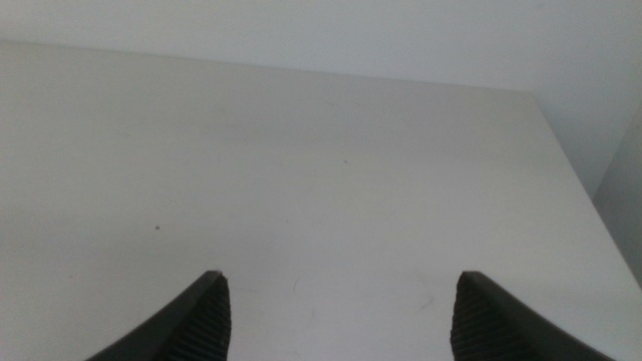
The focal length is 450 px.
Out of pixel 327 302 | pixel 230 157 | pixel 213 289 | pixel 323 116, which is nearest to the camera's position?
pixel 213 289

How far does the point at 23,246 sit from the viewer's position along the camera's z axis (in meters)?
0.345

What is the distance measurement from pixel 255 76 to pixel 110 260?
0.345 metres

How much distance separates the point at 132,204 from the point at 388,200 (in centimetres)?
22.5

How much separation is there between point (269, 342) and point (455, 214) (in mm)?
206

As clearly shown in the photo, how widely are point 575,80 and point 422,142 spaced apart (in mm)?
264

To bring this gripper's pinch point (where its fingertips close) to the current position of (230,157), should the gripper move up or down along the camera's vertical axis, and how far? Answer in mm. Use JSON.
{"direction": "up", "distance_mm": 54}

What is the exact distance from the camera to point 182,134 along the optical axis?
48.4 cm

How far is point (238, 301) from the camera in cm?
31.6

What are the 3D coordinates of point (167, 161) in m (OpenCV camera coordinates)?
(-0.150, -0.018, 0.442)

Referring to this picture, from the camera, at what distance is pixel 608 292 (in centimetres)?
34.2

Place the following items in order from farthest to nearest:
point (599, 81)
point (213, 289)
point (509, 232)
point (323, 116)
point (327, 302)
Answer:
point (599, 81) → point (323, 116) → point (509, 232) → point (327, 302) → point (213, 289)

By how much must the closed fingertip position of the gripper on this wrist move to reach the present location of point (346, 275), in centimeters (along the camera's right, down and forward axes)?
(1.3, 4.0, 22.2)

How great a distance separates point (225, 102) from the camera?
0.547m

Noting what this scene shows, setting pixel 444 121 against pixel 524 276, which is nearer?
pixel 524 276

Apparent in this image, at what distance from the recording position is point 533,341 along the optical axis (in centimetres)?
8.1

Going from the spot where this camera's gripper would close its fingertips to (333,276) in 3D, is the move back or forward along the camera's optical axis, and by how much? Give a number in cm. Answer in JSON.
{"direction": "forward", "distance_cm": 22.1}

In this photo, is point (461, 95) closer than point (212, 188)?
No

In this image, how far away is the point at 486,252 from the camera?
14.57 inches

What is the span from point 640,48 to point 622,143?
13.7 cm

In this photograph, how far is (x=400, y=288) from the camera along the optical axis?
1.097ft

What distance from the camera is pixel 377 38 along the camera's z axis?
1.984 ft

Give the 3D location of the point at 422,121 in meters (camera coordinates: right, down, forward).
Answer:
(0.121, -0.070, 0.541)

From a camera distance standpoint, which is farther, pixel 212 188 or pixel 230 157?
pixel 230 157

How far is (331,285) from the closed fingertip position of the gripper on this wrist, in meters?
0.219

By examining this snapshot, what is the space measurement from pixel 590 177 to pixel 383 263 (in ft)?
1.627

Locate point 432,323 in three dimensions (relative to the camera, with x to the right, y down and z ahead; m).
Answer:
(0.076, 0.098, 0.312)
